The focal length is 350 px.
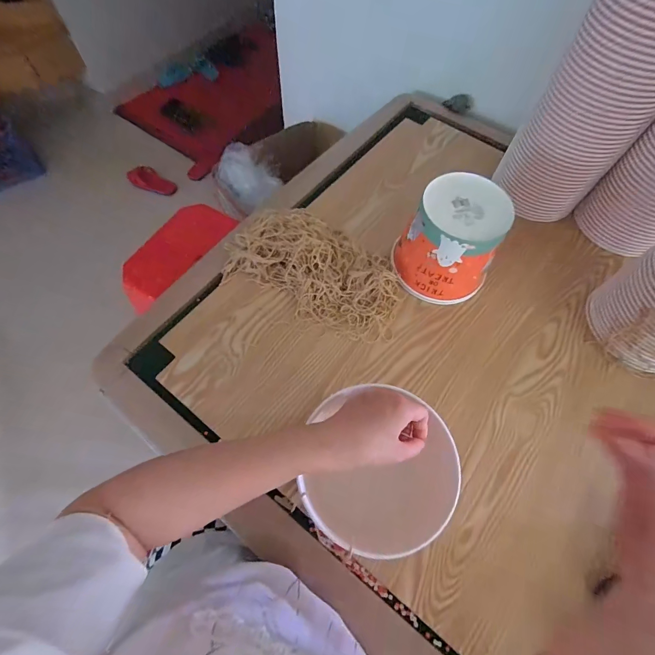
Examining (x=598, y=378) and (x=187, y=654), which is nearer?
(x=187, y=654)

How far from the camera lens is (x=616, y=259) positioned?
64.3 centimetres

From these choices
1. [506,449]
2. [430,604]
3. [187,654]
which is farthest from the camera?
[506,449]

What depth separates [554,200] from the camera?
644 mm

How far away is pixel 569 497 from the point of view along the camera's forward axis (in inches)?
18.55

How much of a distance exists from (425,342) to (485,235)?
0.593 ft

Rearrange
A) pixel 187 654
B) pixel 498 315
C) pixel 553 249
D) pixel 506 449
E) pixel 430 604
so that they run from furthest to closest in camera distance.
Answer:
pixel 553 249 > pixel 498 315 > pixel 506 449 > pixel 430 604 > pixel 187 654

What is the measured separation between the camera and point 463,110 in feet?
2.692

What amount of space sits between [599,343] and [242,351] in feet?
1.872

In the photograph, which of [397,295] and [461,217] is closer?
[461,217]

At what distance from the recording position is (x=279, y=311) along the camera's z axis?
1.893 ft

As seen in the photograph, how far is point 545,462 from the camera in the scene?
49.0 cm

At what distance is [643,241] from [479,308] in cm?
28.4

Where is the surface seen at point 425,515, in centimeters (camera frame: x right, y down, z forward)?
(12.3, 23.7, 44.6)

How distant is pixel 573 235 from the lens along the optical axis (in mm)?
669

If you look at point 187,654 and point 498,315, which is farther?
point 498,315

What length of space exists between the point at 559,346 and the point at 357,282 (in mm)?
340

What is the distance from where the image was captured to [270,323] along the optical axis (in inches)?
22.45

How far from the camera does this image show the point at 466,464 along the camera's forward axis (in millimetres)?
487

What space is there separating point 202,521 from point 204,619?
7.3 centimetres

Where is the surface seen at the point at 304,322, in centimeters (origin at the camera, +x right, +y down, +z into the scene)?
(-3.7, -0.8, 56.6)

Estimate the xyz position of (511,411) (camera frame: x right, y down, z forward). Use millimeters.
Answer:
(272, 124, 523)

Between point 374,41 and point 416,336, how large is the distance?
1108mm
